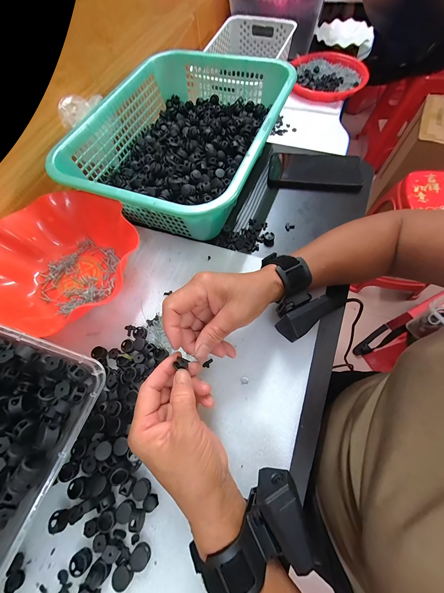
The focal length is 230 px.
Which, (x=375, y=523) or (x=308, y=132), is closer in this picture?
(x=375, y=523)

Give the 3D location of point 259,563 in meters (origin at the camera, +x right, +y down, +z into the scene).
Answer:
(0.029, 0.206, 0.178)

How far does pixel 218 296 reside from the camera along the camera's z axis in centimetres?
22.0

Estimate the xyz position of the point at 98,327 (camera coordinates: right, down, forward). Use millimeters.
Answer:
(-172, 44, 320)

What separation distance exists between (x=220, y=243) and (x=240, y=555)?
342 millimetres

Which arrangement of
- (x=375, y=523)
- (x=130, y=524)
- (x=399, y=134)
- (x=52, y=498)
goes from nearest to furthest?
(x=375, y=523), (x=130, y=524), (x=52, y=498), (x=399, y=134)

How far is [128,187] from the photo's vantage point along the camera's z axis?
1.232 ft

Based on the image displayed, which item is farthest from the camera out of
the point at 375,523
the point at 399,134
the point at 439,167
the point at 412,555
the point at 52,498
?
the point at 399,134

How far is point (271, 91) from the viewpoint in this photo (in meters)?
0.433

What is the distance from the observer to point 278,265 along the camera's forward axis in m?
0.253

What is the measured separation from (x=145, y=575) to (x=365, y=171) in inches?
24.10

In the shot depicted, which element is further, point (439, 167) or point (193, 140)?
point (439, 167)

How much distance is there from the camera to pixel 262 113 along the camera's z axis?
1.446ft

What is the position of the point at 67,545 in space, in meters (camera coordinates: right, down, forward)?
(-0.151, 0.242, 0.225)

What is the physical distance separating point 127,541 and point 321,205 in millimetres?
508

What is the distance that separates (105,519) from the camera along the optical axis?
0.740ft

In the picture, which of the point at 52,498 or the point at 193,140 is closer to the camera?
the point at 52,498

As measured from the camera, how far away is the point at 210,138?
0.406m

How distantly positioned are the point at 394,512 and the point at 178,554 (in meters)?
0.199

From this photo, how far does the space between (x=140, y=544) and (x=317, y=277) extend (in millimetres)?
329

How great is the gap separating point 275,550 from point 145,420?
0.145m

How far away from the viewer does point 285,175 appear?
42.2 cm

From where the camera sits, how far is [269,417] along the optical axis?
0.261 meters
